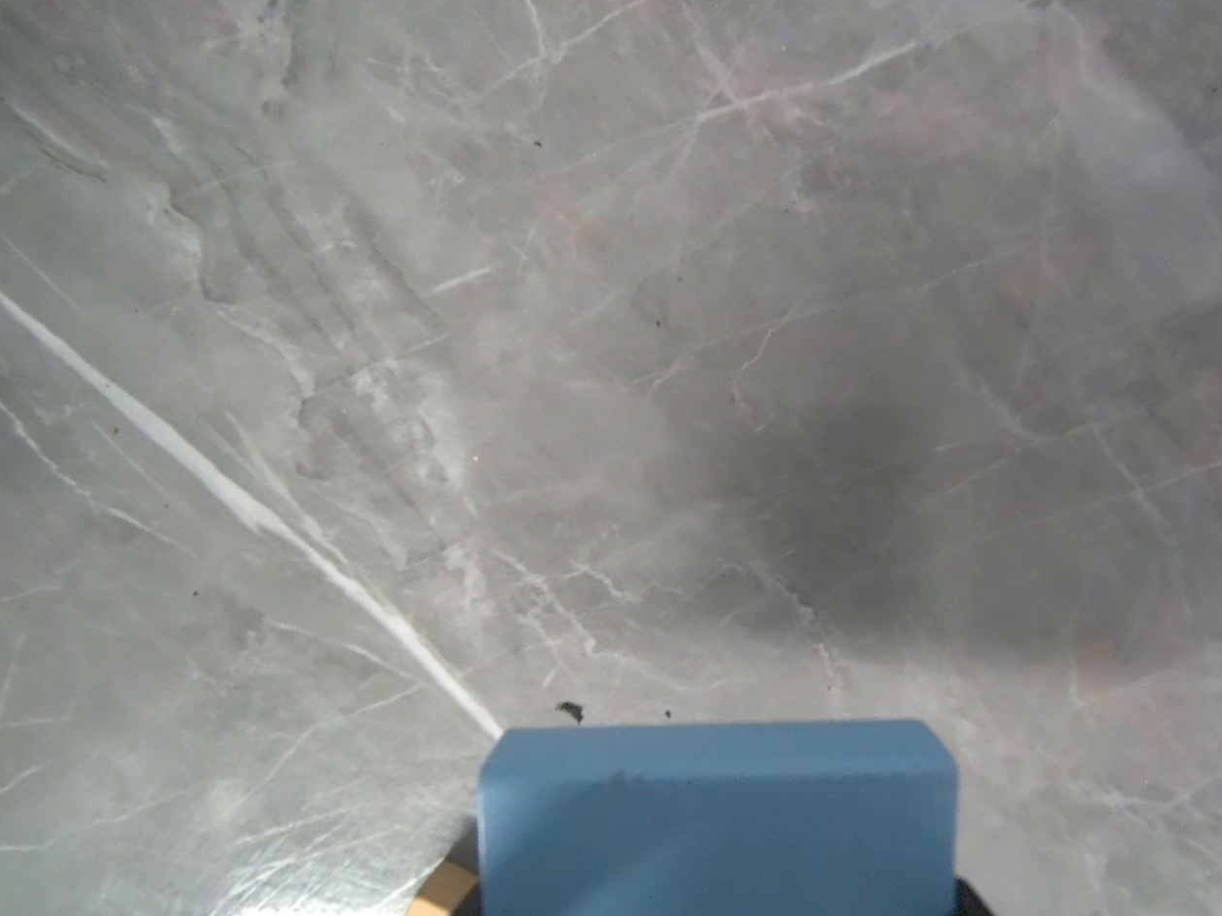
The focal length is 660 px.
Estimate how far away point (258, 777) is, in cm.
15.0
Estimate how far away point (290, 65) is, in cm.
14.3
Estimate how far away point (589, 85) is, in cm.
14.2
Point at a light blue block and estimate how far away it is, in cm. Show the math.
Pixel: (693, 856)
Endpoints: (481, 867), (953, 844)
Span in the image = √((953 − 481)² + (867 − 844)²) = 473 px
Physical span ≈ 5.9 cm
Distance from the camera = focal length × physical span ÷ span in the image = 660 × 5.9 ÷ 473 = 8.2 cm
